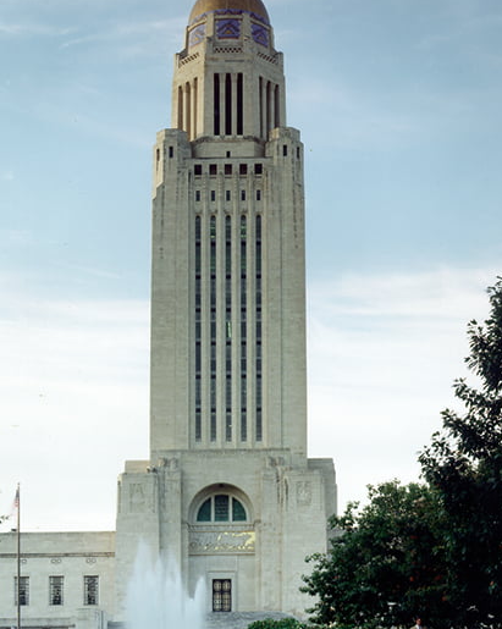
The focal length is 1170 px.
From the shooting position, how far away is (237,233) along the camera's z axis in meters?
67.6

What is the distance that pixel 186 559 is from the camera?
205ft

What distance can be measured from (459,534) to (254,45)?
164 ft

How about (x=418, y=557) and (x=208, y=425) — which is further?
(x=208, y=425)

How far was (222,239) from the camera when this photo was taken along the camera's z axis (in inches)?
2659

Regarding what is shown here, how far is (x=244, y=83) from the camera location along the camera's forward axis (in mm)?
70804

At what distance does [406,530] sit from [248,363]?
29.0 metres

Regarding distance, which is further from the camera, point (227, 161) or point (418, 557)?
point (227, 161)

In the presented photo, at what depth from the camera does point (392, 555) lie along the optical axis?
38392mm

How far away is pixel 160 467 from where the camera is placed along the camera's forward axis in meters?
63.7

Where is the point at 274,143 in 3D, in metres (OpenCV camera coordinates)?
(1.34, -9.95, 68.56)

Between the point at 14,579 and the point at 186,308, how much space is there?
62.9 ft

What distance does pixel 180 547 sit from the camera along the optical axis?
62.0 meters

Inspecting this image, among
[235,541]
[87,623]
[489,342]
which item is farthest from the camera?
[235,541]

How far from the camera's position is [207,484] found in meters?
63.3

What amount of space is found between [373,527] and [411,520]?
59.9 inches

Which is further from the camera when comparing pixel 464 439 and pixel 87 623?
pixel 87 623

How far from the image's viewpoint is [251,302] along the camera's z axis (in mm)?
67107

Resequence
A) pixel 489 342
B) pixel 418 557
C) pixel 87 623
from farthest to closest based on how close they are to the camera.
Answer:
pixel 87 623, pixel 418 557, pixel 489 342

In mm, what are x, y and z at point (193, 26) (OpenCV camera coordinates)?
(-3594, -18018, 73562)

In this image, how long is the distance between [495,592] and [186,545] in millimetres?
38729

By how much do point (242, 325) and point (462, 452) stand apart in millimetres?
40619

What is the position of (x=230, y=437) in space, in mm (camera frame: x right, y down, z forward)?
(-1159, 6871, 65362)
